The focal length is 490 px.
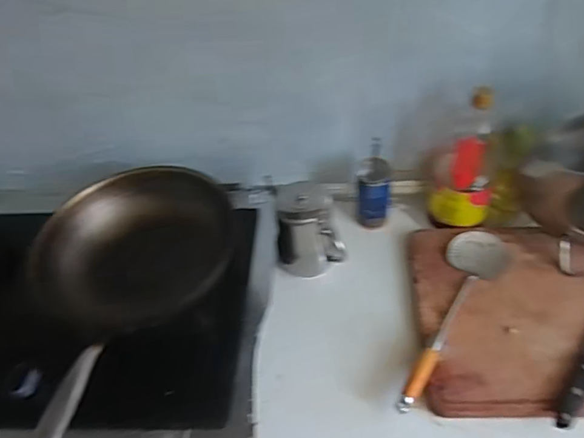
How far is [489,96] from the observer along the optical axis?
767 millimetres

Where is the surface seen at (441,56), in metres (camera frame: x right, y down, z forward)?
(0.261, -0.285, 0.832)

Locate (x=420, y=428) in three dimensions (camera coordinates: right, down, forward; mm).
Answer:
(191, 310, 706)

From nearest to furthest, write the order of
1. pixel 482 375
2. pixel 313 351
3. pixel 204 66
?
pixel 482 375
pixel 313 351
pixel 204 66

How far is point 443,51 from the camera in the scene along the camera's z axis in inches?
32.46

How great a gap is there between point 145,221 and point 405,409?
0.526 m

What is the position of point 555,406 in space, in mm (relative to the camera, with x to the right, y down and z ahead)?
(385, 273, 682)

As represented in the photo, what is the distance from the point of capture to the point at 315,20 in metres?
0.846

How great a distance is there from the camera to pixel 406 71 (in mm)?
870

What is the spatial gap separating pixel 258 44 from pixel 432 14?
0.307 m

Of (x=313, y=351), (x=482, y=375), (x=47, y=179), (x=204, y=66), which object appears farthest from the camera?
(x=47, y=179)

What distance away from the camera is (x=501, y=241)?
85.2 centimetres

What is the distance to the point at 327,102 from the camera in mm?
935

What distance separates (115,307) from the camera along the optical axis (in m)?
0.838

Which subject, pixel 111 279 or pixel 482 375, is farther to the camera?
pixel 111 279

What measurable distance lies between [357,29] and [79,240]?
0.602 metres

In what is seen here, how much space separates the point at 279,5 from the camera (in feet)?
2.742

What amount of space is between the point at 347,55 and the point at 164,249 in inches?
18.56

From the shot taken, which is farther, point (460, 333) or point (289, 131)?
point (289, 131)

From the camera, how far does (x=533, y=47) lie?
78.0 centimetres

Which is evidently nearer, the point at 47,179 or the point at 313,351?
the point at 313,351

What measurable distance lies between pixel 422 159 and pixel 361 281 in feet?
0.940

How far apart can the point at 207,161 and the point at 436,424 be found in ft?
2.201
